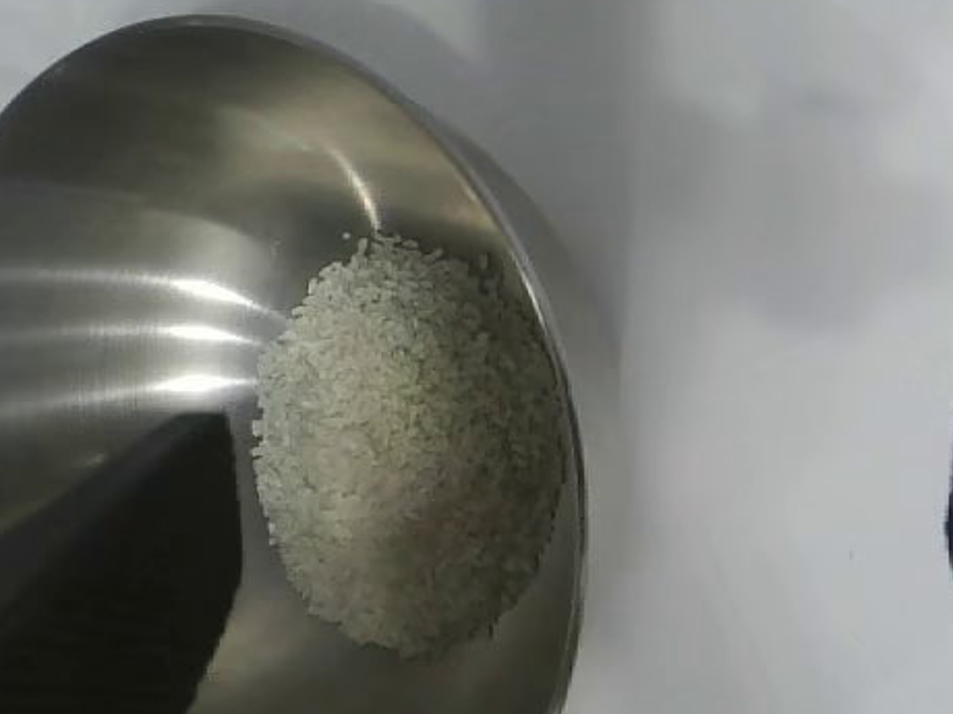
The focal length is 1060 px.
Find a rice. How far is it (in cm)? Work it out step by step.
Position in the image: (402, 452)
Opposite edges: (367, 645), (445, 253)
Apparent size = √((445 − 367)² + (645 − 253)²) = 400 px
Physical size ≈ 11.2 cm
Depth = focal length × physical size / apparent size = 1060 × 11.2 / 400 = 29.7 cm
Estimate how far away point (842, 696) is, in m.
0.26
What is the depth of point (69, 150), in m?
0.27
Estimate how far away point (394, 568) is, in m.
0.30
